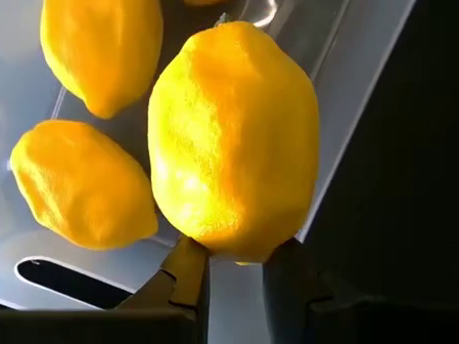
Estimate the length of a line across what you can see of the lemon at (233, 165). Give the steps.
Physical size ~ 6.2 cm
Edges: (233, 23), (233, 257)
Size in the image = 257 - 23 = 234 px
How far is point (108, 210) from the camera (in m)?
0.14
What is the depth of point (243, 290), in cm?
19.2
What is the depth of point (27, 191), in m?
0.13
